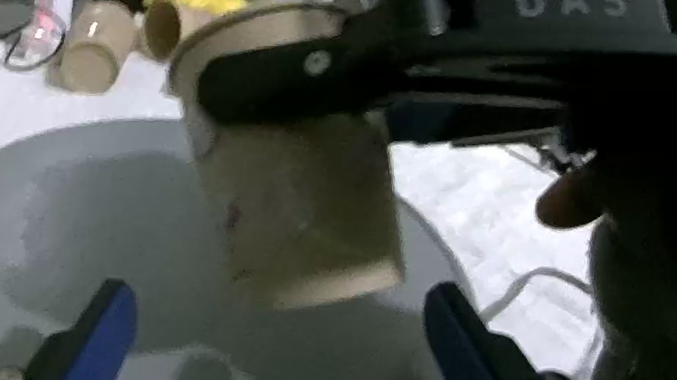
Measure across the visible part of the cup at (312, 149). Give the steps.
Real size ≈ 5.4 cm
Opposite edges: (202, 183), (382, 128)
Apparent size = √((382 − 202)² + (183 − 128)²) = 188 px
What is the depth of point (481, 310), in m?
0.232
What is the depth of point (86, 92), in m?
0.391
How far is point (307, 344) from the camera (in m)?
0.192
